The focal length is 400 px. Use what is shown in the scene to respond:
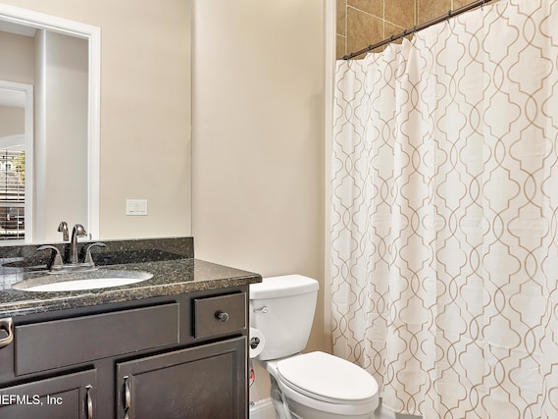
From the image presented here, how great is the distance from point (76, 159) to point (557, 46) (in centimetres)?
178

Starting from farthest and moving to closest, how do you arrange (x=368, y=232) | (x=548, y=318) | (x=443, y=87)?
(x=368, y=232) > (x=443, y=87) > (x=548, y=318)

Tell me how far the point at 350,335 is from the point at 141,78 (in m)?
1.64

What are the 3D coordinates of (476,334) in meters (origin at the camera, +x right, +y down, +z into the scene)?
(0.78, 0.50, 1.62)

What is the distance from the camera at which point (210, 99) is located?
6.16 ft

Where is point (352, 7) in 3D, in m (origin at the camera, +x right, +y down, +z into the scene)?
(0.42, -1.16, 2.31)

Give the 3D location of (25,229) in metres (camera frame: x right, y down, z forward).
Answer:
(-0.95, 0.07, 1.47)

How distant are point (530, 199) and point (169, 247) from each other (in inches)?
56.2

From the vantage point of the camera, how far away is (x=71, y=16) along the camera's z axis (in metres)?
1.55

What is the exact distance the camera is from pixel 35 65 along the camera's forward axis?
4.90ft

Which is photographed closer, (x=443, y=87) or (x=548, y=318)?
(x=548, y=318)

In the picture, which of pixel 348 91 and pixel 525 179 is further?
pixel 348 91

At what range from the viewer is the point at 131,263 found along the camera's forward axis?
1661 mm

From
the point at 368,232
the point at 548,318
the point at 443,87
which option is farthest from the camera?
the point at 368,232

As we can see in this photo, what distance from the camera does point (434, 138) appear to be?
5.69 feet

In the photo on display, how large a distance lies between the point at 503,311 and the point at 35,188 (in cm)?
183

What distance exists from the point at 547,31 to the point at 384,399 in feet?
5.37

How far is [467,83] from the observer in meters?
1.64

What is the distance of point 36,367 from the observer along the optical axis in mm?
996

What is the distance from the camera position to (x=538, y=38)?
4.66 feet

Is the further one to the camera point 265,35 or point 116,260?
point 265,35

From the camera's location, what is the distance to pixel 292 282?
6.43ft

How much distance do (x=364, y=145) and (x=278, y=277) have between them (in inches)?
32.0
